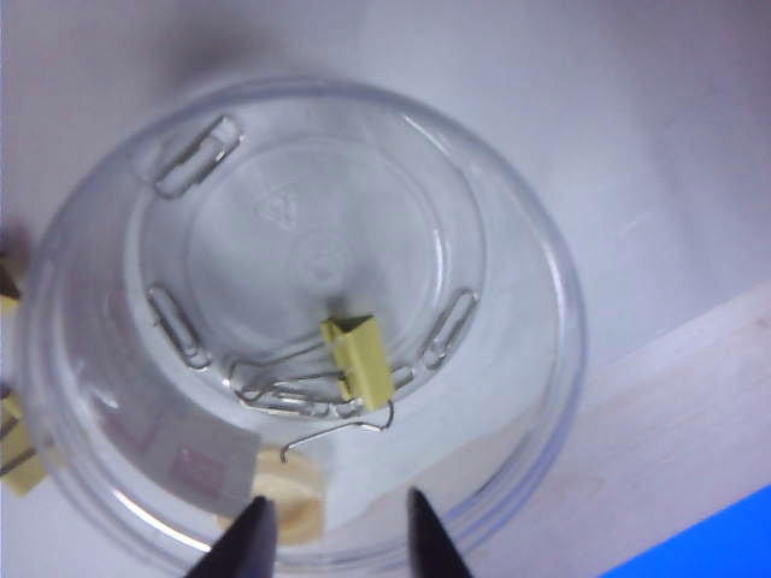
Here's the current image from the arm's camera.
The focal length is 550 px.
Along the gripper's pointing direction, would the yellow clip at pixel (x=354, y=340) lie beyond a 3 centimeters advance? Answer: yes
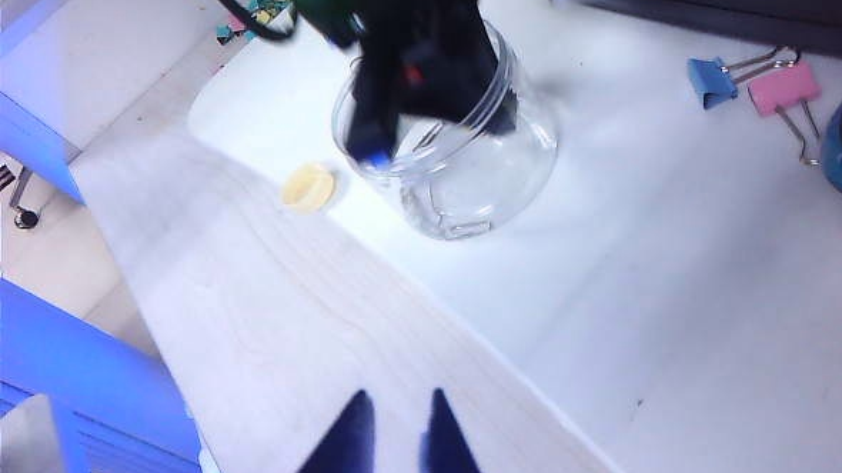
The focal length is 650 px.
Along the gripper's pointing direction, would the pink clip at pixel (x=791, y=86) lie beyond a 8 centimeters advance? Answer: yes
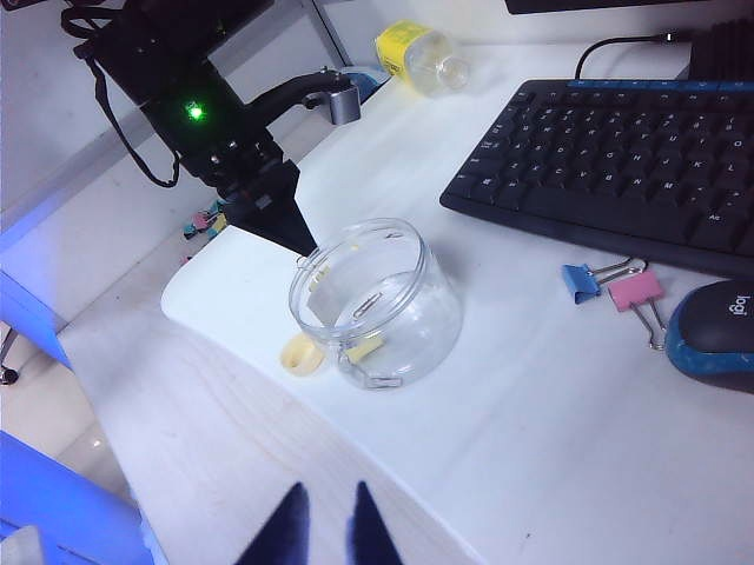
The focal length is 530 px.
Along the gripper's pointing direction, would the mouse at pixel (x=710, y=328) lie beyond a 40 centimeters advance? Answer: no
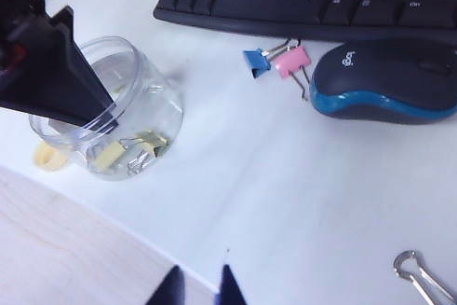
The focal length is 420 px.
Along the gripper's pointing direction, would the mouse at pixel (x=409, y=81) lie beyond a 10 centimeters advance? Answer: yes
